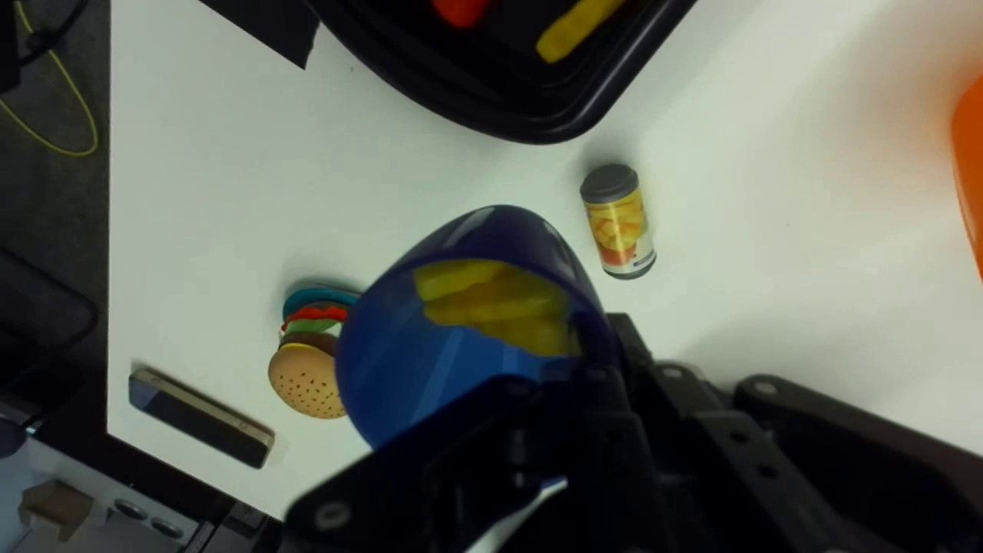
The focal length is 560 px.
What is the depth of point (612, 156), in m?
0.270
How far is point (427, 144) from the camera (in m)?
0.293
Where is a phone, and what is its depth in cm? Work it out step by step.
Position in the image: (201, 419)
Endpoints: (128, 380), (269, 452)
Size in the image = sqrt((269 - 128)^2 + (452 - 380)^2) = 158 px
Actual size ≈ 14.6 cm
Depth = focal length * actual size / size in the image = 560 * 14.6 / 158 = 51.7 cm
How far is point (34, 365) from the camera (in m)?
2.065
